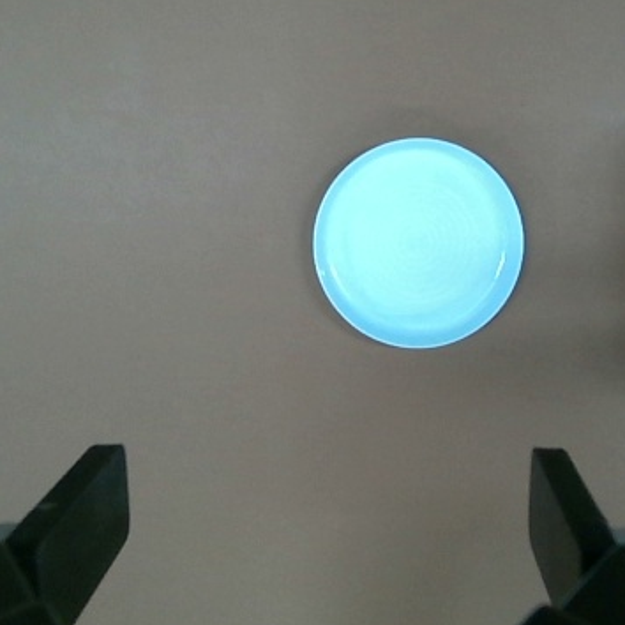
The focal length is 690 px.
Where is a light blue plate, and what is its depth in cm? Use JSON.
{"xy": [419, 225], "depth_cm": 61.8}
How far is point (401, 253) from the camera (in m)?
0.618
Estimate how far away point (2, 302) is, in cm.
61.7
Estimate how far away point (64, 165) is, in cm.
61.3
